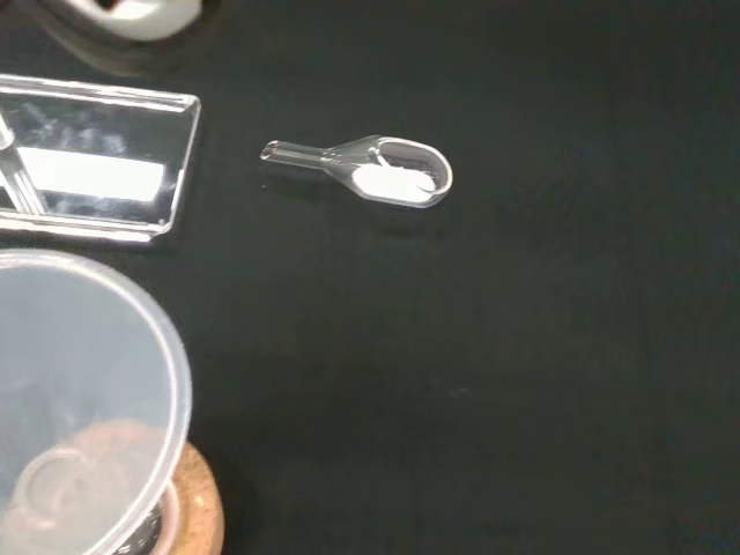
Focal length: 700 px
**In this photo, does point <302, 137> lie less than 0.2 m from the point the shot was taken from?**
no

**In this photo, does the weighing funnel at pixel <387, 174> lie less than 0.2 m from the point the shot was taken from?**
no

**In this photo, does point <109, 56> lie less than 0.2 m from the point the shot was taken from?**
no

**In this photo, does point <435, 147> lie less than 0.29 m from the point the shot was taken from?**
no

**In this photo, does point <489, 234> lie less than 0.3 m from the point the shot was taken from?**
no

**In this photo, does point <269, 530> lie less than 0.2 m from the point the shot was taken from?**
no

